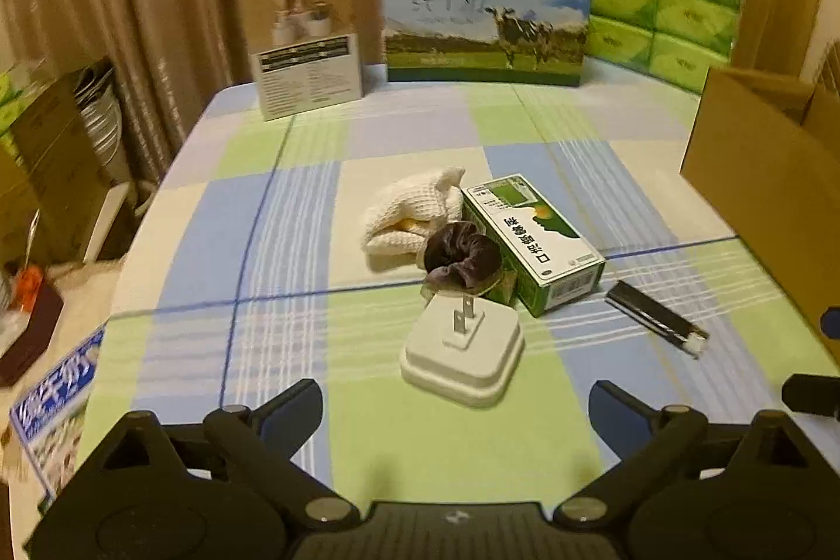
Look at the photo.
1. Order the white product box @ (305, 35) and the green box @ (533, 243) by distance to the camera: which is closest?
the green box
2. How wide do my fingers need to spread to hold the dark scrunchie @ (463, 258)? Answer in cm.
5.2 cm
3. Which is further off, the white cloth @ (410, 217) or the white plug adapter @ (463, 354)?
the white cloth
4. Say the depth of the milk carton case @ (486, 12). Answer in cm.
48.2 cm
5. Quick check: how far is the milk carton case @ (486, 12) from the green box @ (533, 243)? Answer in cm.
36.6 cm
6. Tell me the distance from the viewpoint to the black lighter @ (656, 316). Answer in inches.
11.1 in
